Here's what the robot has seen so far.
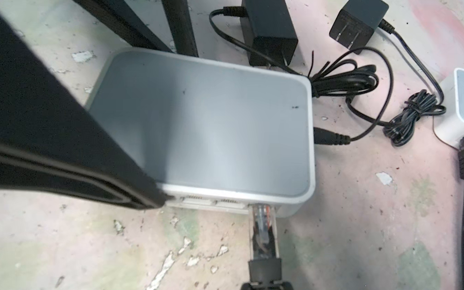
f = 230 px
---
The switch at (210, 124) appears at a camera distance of 0.110 metres.
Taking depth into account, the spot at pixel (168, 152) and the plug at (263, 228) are 0.050 metres apart.
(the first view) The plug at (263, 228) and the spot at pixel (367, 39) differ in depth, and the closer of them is the plug at (263, 228).
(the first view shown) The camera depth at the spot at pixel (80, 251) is 0.122 metres.
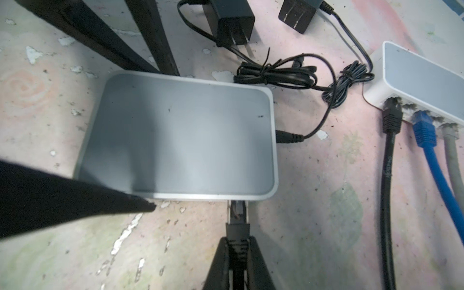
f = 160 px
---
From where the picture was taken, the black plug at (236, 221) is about 0.093 metres away.
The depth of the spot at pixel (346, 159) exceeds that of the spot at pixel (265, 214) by 0.029 metres.
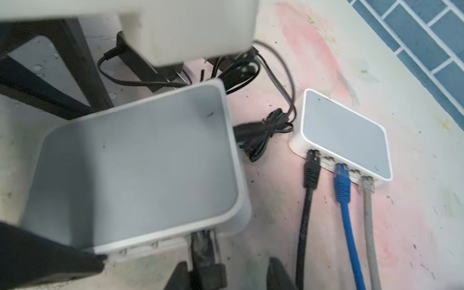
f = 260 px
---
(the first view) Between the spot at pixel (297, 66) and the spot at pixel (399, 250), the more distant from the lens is the spot at pixel (297, 66).
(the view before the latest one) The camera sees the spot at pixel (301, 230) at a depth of 0.119 metres.
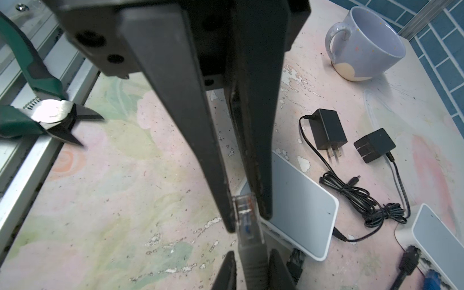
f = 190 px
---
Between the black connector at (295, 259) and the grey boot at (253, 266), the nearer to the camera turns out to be the grey boot.
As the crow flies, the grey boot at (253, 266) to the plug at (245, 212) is 0.024 metres.
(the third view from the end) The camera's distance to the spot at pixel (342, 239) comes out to 0.123 metres.
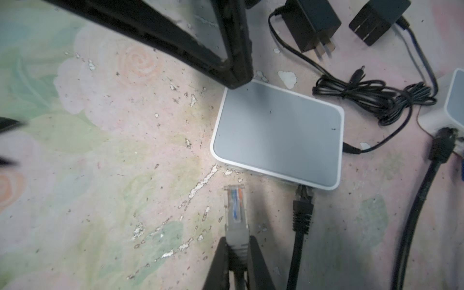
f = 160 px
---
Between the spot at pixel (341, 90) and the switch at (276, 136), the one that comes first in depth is the switch at (276, 136).
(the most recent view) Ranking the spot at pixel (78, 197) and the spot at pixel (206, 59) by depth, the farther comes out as the spot at pixel (78, 197).
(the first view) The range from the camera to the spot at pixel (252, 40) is 0.176 metres.
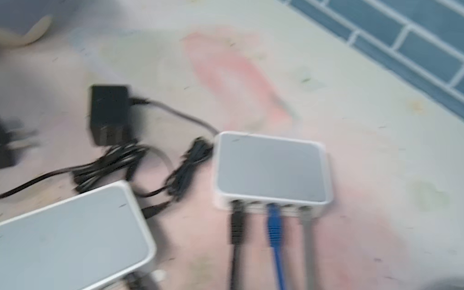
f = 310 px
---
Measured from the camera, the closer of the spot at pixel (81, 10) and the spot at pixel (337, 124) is the spot at pixel (337, 124).
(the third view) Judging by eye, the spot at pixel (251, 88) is 0.278 metres from the camera.
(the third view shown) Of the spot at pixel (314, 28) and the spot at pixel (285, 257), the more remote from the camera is the spot at pixel (314, 28).
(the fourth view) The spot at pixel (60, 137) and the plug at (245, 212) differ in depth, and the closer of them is the plug at (245, 212).
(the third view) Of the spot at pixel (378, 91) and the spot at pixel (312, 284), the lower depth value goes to the spot at pixel (312, 284).
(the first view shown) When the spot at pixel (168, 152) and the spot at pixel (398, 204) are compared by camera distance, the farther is the spot at pixel (398, 204).
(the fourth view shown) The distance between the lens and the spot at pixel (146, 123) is 0.210 metres.
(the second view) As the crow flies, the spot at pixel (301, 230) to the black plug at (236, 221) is 0.056 metres.
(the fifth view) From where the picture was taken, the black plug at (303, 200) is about 0.128 metres away.
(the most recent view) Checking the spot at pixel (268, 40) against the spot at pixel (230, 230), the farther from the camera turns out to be the spot at pixel (268, 40).
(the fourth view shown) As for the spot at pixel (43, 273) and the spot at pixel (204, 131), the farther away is the spot at pixel (43, 273).
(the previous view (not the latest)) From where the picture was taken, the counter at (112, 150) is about 0.131 metres away.
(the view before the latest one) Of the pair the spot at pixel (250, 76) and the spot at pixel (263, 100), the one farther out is the spot at pixel (263, 100).
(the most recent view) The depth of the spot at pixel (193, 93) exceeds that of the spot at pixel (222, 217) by 0.095 metres.
